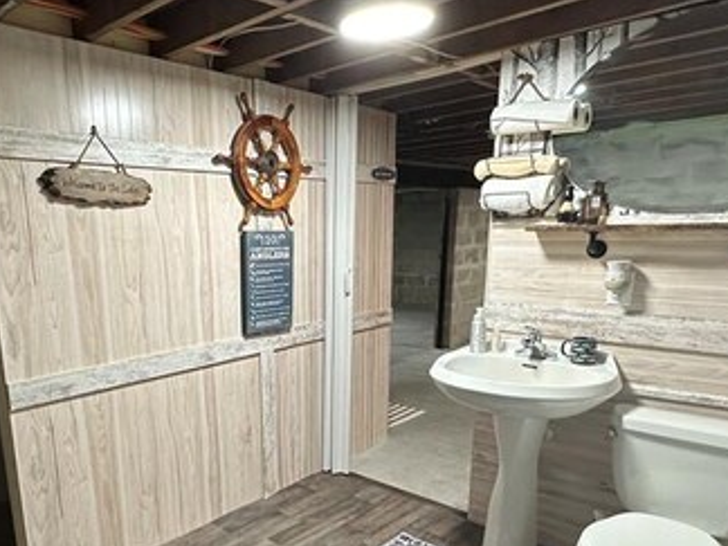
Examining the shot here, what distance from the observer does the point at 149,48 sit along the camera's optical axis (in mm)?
2329

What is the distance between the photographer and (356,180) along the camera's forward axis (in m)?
3.26

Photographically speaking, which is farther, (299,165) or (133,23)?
(299,165)

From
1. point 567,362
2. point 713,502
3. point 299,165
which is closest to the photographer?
point 713,502

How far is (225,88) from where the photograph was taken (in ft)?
8.51

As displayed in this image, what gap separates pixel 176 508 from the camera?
7.75 ft

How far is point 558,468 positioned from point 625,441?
49 centimetres

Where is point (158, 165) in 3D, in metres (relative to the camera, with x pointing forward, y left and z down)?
(2.29, 0.86, -0.43)

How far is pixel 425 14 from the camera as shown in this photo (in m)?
1.95

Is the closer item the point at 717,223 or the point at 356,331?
the point at 717,223

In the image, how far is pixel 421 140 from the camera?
5121mm

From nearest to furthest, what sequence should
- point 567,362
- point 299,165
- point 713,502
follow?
point 713,502
point 567,362
point 299,165

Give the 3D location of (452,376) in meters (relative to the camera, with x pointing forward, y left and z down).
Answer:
(2.11, -0.30, 0.39)

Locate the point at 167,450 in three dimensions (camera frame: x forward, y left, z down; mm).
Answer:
(2325, 893, 804)

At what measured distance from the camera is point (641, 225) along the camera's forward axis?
7.58ft

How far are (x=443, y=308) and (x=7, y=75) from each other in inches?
213

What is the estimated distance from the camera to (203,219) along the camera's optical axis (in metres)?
2.48

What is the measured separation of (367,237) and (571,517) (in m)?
1.82

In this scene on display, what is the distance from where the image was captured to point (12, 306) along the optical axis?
1.80 meters

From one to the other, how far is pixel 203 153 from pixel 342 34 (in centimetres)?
79

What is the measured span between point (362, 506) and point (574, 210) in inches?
66.2

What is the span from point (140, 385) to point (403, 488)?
1618mm
